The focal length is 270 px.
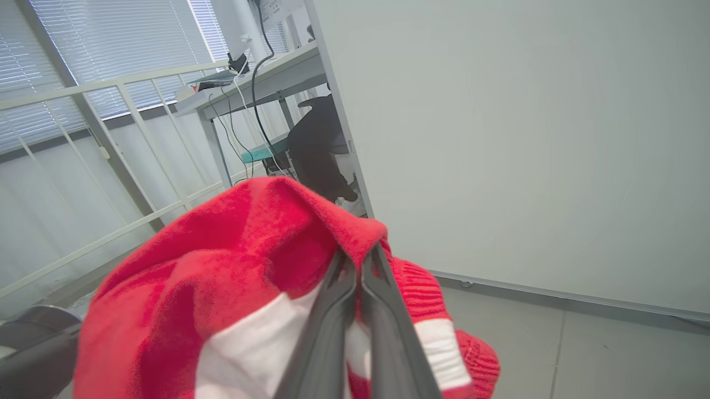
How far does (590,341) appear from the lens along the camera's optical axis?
2.008ft

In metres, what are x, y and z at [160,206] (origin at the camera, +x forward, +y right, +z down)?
(2.304, -1.683, -0.137)

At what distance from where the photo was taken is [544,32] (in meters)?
0.442

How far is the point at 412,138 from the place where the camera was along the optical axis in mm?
670

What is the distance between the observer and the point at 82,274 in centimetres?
184.0

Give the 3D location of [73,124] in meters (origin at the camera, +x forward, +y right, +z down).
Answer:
(1.757, -1.920, -0.665)

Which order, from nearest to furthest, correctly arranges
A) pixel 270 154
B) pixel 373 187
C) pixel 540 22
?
pixel 540 22 < pixel 373 187 < pixel 270 154

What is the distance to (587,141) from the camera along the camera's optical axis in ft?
1.598

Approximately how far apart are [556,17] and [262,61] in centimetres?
88.3

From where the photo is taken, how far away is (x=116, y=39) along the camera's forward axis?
1955mm

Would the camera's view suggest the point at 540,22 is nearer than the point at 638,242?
Yes

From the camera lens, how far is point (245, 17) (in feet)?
3.091

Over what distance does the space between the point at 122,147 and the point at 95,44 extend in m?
0.754

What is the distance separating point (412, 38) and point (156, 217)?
249.7cm

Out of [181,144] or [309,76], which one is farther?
[181,144]

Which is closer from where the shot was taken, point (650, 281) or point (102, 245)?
point (650, 281)

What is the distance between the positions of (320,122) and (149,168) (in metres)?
1.709

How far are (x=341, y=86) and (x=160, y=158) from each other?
221.0 centimetres

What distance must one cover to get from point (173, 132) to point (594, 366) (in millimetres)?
2878

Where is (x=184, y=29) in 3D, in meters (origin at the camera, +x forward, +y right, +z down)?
(2.240, -1.454, -1.646)

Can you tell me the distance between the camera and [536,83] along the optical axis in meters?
0.485

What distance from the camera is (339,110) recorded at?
2.450 ft

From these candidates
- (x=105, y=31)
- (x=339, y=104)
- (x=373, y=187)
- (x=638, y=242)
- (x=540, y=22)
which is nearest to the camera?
(x=540, y=22)
